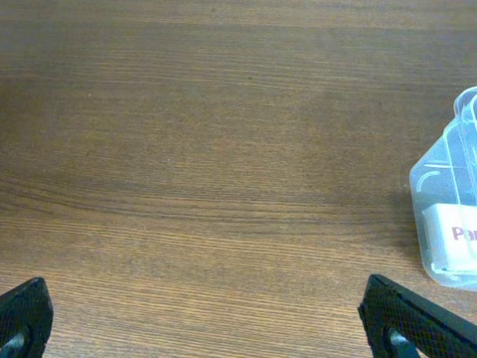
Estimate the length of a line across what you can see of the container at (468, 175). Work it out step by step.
Actual size ≈ 15.7 cm
Opposite edges: (468, 89), (468, 289)
Apparent size = 289 − 89 = 200 px
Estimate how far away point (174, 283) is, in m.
0.276
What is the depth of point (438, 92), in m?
0.349
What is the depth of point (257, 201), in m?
0.306
